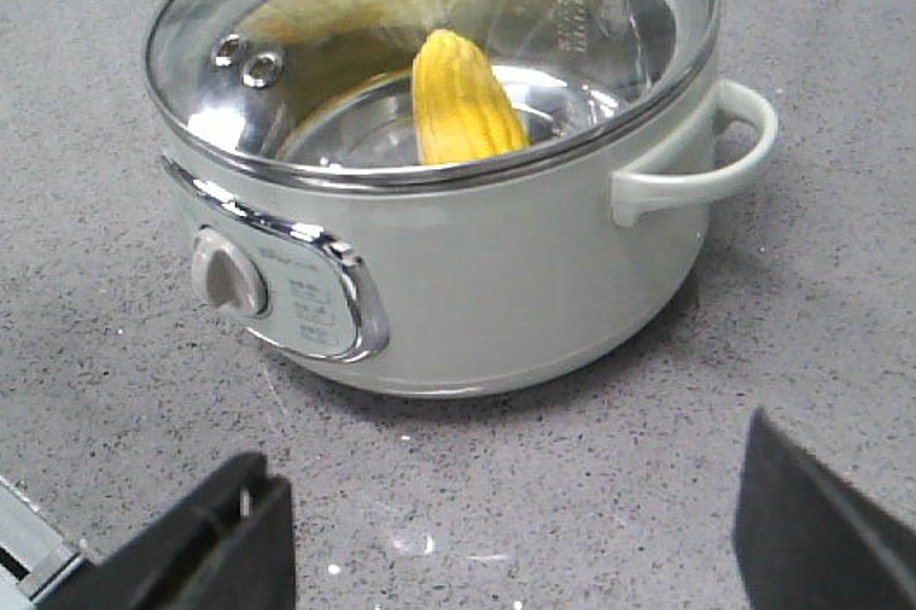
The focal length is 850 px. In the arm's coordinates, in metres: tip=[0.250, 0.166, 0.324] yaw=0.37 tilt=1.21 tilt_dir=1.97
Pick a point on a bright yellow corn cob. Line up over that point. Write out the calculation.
Bright yellow corn cob: at (462, 101)
Where the gripper would land: below the image
Offset right in the image: about -0.027 m
Offset up in the image: about 0.276 m
Image right, in the arm's axes = (cos(yaw), sin(yaw)) = (cos(0.37), sin(0.37)) = (0.932, 0.362)
Image up, in the arm's axes = (-sin(yaw), cos(yaw)) = (-0.362, 0.932)
Move = offset right * image right + offset up * image up = -0.027 * (0.932, 0.362) + 0.276 * (-0.362, 0.932) = (-0.125, 0.247) m
New position = tip + move = (0.250, 0.166) + (-0.125, 0.247) = (0.125, 0.413) m
Length of the move = sqrt((-0.125)^2 + 0.247^2) = 0.277 m
Lined up before the move (within 0.02 m)? 0.277 >= 0.02, so no
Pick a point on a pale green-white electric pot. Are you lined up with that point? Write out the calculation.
Pale green-white electric pot: at (462, 266)
Where the gripper would land: below the image
Offset right in the image: about -0.024 m
Offset up in the image: about 0.164 m
Image right, in the arm's axes = (cos(yaw), sin(yaw)) = (cos(0.37), sin(0.37)) = (0.932, 0.362)
Image up, in the arm's axes = (-sin(yaw), cos(yaw)) = (-0.362, 0.932)
Move = offset right * image right + offset up * image up = -0.024 * (0.932, 0.362) + 0.164 * (-0.362, 0.932) = (-0.082, 0.144) m
New position = tip + move = (0.250, 0.166) + (-0.082, 0.144) = (0.168, 0.310) m
Length of the move = sqrt((-0.082)^2 + 0.144^2) = 0.166 m
Lined up (within 0.02 m)? 0.166 >= 0.02, so no
